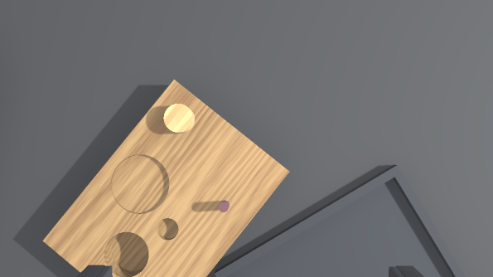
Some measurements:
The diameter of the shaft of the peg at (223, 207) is 7mm.
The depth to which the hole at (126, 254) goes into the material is 21mm.
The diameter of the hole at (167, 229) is 16mm.
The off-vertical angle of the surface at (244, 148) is 90°.
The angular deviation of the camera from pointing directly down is 3°.
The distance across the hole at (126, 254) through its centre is 34mm.
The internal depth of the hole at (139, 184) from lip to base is 4mm.
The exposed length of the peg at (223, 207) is 17mm.
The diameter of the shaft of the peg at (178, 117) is 21mm.
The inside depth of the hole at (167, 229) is 8mm.
